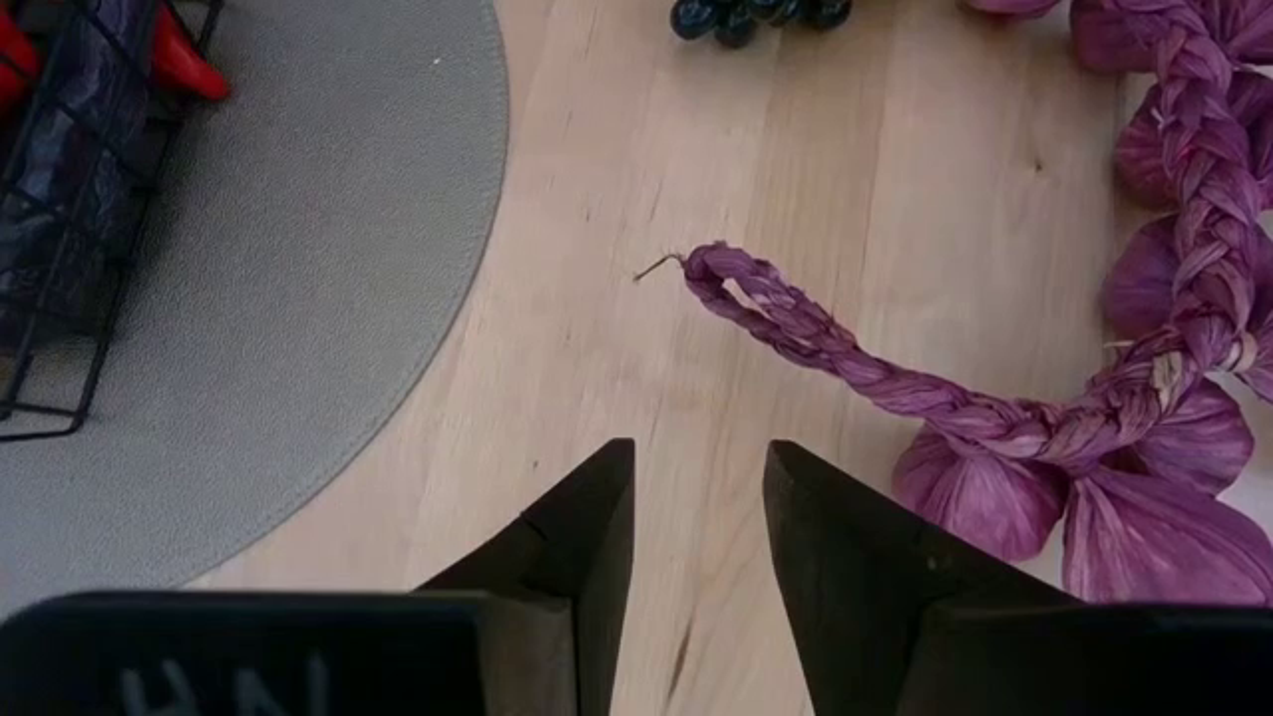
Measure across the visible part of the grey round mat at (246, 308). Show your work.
Real size ≈ 12.1 cm
Opposite edges: (141, 254), (408, 391)
Apparent size = √((408 - 141)² + (391 - 254)²) = 300 px
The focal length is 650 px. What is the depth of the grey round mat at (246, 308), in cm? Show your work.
Distance from the camera = focal length × real size / apparent size = 650 × 12.1 / 300 = 26.2 cm
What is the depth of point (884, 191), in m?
0.26
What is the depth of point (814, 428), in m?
0.25
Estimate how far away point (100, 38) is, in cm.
20.9
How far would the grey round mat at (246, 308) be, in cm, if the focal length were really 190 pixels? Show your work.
Distance from the camera = focal length × real size / apparent size = 190 × 12.1 / 300 = 7.7 cm
